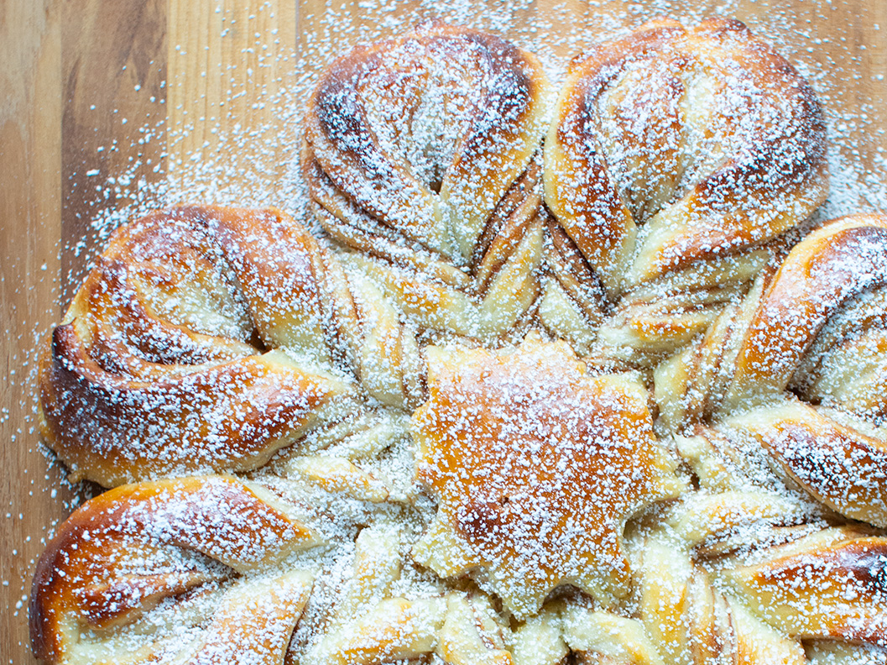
Quick check: width of the bread center knot (centimeters)? Return JSON. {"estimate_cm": 7.8}
